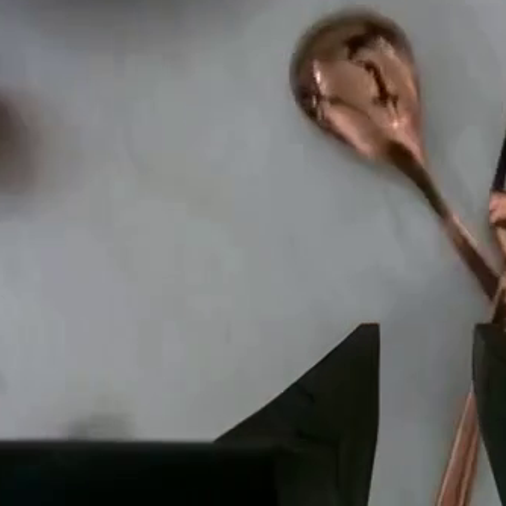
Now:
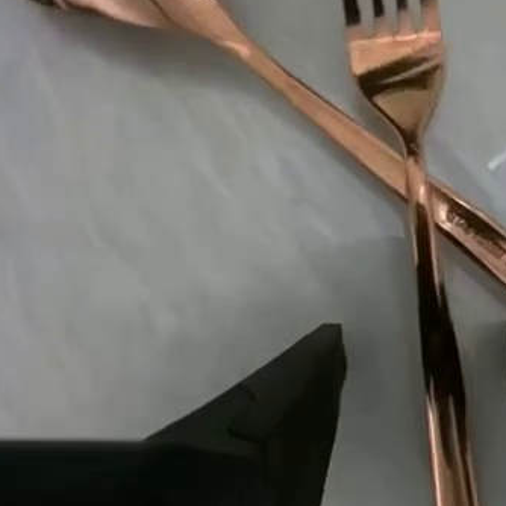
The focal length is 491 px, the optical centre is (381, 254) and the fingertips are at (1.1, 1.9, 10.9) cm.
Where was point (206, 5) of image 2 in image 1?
[411, 149]
